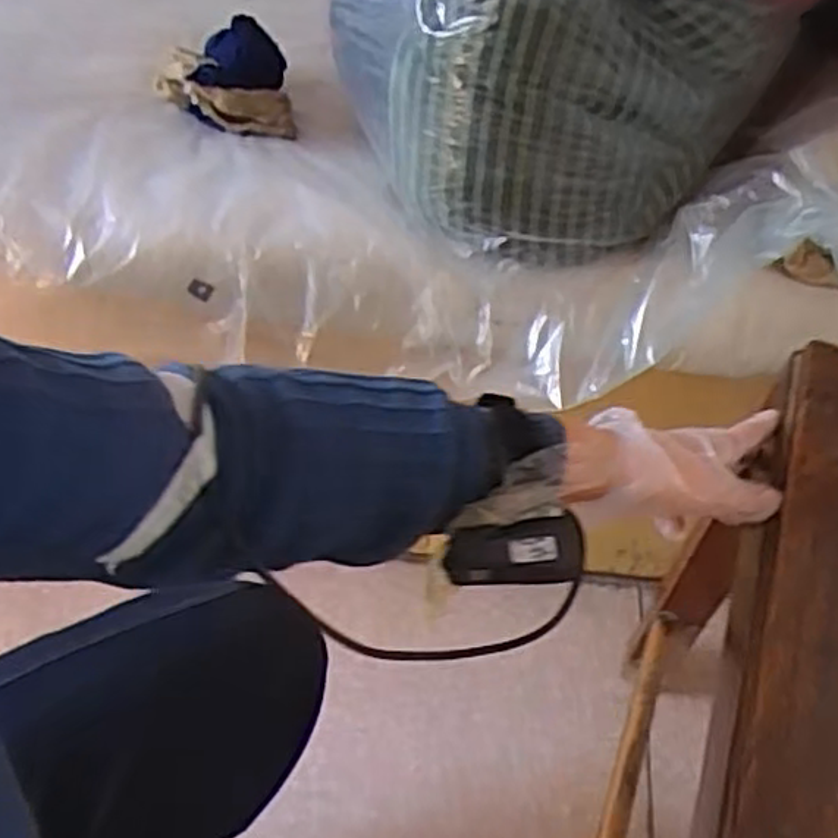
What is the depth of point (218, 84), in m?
0.761
